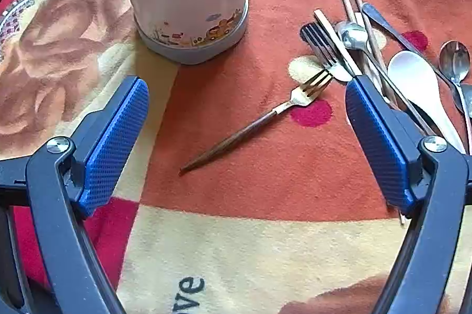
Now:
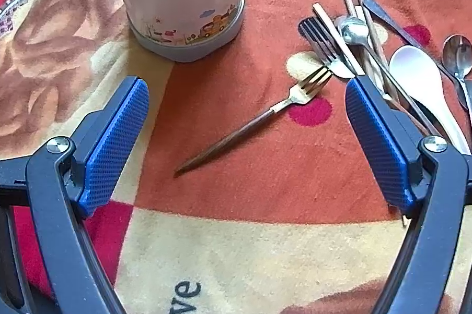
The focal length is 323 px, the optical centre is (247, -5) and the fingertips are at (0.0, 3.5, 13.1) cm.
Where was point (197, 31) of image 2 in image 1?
[203, 34]
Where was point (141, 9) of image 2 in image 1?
[150, 12]
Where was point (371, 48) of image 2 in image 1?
[370, 53]
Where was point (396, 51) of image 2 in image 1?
[394, 56]
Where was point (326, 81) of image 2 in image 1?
[326, 84]
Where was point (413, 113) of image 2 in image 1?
[411, 116]
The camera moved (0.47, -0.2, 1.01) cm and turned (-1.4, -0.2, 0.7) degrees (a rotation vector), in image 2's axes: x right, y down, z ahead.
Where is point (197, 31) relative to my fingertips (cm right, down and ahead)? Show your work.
Match in image 1: (203, 34)
Lens distortion: small
With the camera's turn undone = (203, 34) rotated by (1.4, 0.2, -0.7) degrees = (205, 27)
Parallax in x = 205 - 197 = 8 px, too small to triangulate
Estimated depth: about 24.2 cm
Right of the camera = (x - centre x) * depth / focal length = (197 - 247) * 24.2 / 323 = -3.7 cm
Down from the camera = (y - centre y) * depth / focal length = (31 - (-5)) * 24.2 / 323 = 2.7 cm
Offset = (right, down, depth) - fingertips = (-3.7, 2.7, 24.2) - (0.0, 3.5, 13.1) = (-3.7, -0.8, 11.1) cm
If I closed now, would that point be between the fingertips? no
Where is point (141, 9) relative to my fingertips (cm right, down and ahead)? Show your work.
Match in image 1: (150, 12)
Lens distortion: too large to triangulate
Estimated depth: about 22.7 cm
Right of the camera: about -7.8 cm
Down from the camera: about 1.0 cm
Offset = (right, down, depth) - fingertips = (-7.8, 1.0, 22.7) - (0.0, 3.5, 13.1) = (-7.8, -2.5, 9.6) cm
If I closed now, would that point be between the fingertips? no
